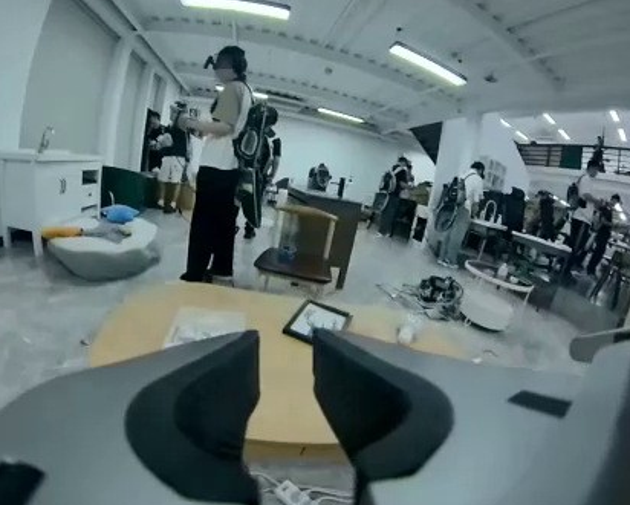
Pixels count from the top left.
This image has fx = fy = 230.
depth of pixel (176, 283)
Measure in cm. 68.0 centimetres
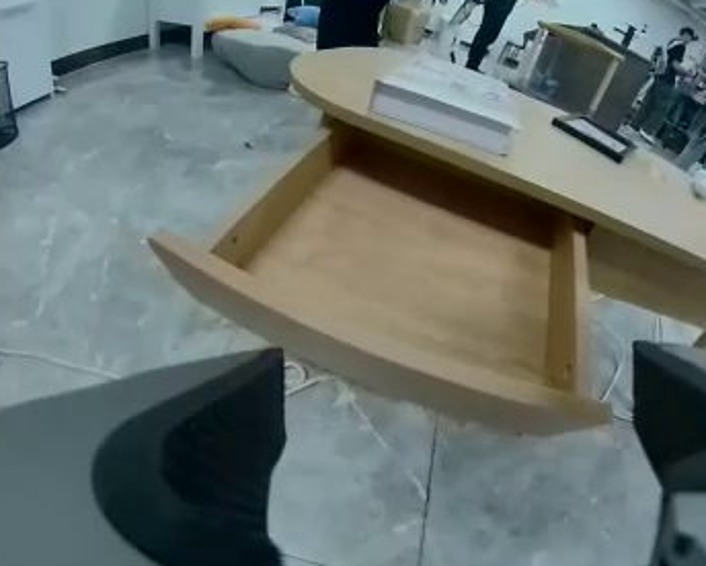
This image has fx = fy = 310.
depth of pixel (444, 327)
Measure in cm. 30.0 centimetres
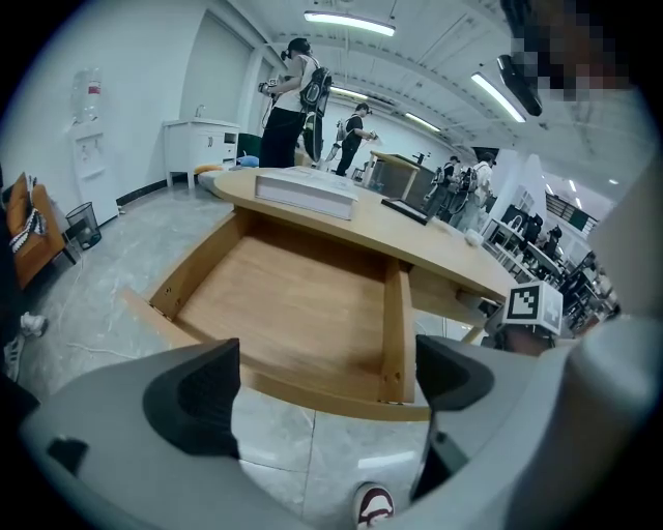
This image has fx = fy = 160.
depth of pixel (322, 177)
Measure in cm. 32.5 centimetres
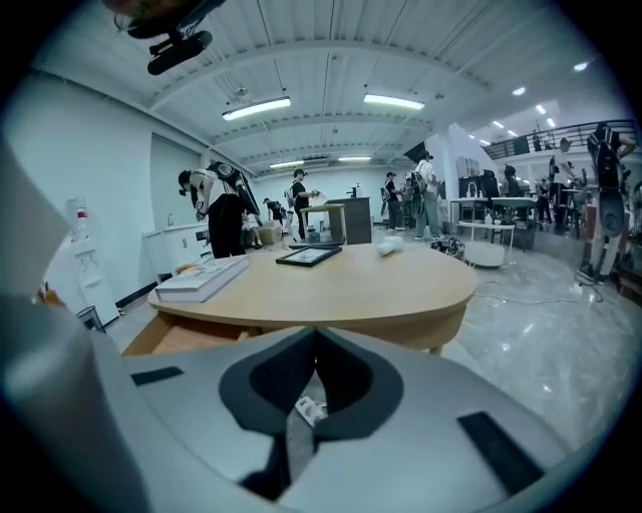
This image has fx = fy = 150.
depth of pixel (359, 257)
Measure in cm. 47.8 centimetres
